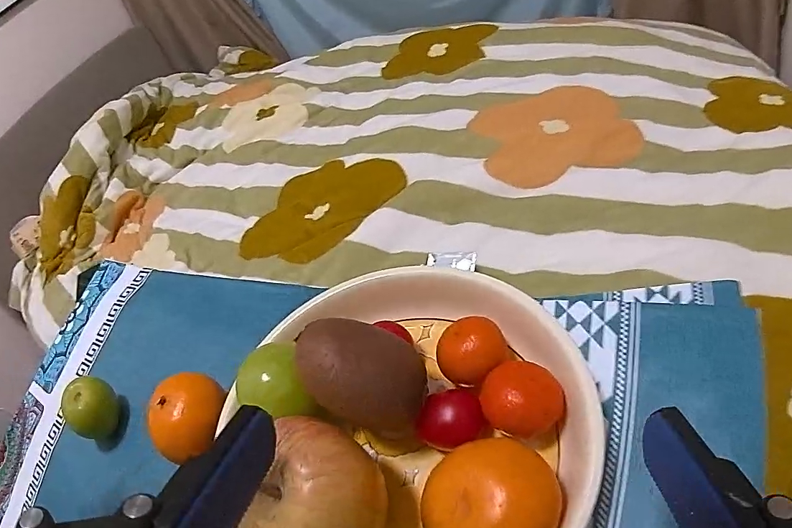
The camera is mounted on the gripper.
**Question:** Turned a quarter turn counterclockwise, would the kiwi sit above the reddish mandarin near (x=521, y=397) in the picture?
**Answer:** No.

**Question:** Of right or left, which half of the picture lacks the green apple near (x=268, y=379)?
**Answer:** Right.

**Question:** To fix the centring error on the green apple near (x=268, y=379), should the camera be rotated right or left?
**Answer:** Left.

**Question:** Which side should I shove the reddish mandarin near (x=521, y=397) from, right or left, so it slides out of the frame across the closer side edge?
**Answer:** Left.

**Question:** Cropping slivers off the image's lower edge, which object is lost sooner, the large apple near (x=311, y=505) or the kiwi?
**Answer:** The large apple.

